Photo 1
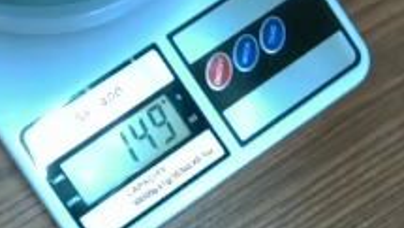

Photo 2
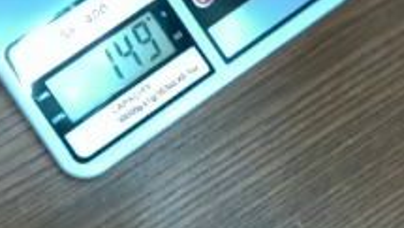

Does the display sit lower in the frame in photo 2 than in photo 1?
No.
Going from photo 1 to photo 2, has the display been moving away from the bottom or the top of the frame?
The bottom.
